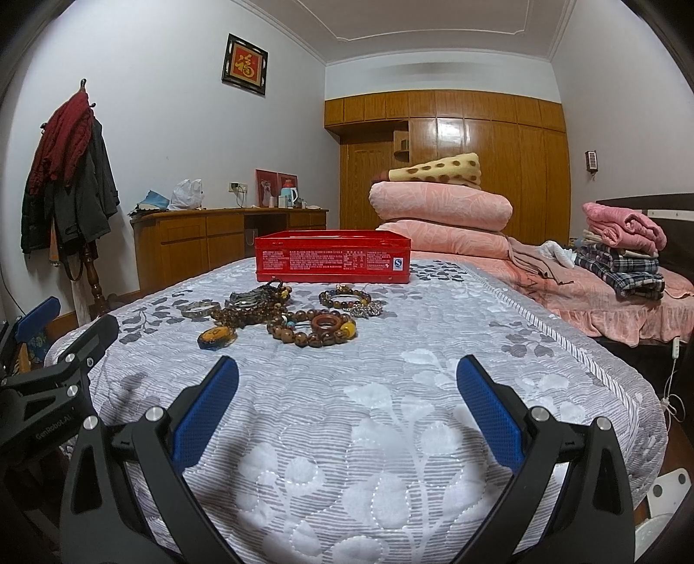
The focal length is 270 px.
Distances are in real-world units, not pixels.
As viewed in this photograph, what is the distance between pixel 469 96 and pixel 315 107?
223.9 centimetres

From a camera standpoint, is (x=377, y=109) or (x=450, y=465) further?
(x=377, y=109)

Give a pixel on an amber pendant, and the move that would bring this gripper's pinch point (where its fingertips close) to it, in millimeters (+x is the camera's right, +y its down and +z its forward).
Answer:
(216, 337), offset (-109, 7, 68)

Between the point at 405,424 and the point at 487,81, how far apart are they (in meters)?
4.23

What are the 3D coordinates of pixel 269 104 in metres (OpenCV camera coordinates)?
(-0.918, -2.110, 2.511)

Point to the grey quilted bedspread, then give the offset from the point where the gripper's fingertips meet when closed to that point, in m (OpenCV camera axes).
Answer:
(434, 330), offset (0.080, 0.006, 0.109)

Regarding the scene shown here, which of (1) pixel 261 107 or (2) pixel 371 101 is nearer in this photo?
(1) pixel 261 107

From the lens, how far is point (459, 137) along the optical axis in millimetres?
2921

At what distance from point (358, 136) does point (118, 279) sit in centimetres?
393.3

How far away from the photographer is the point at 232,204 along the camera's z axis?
2.36m

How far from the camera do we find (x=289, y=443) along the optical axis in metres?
0.11

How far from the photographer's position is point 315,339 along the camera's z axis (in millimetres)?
207

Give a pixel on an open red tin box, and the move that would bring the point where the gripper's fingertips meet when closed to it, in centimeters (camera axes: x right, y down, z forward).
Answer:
[333, 257], offset (-2.3, -7.7, 27.0)

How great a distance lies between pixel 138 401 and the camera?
114 mm

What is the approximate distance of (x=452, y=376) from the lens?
0.16 m

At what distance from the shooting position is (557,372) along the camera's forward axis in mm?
143

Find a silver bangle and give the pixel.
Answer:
(201,309)

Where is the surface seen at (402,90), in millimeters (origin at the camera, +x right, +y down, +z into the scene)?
(785, -2782, 3020)

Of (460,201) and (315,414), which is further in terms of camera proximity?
(460,201)

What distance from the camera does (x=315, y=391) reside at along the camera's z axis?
0.488 ft

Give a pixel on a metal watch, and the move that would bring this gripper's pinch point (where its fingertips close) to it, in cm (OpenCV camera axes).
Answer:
(247,297), offset (-11.8, -2.1, 16.8)

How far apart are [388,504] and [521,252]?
1.18 metres
